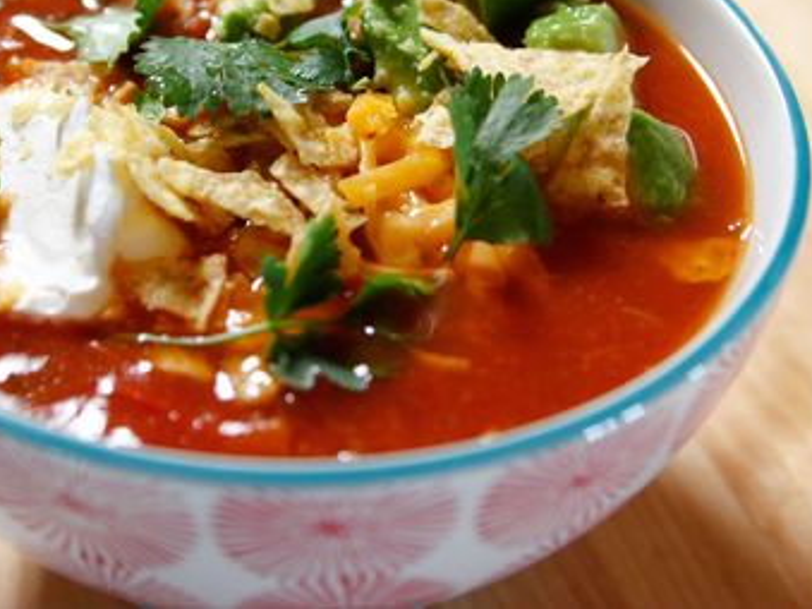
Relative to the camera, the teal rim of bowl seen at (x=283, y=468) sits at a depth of 27.7 centimeters.
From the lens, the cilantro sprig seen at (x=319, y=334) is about 31.4 centimeters away.
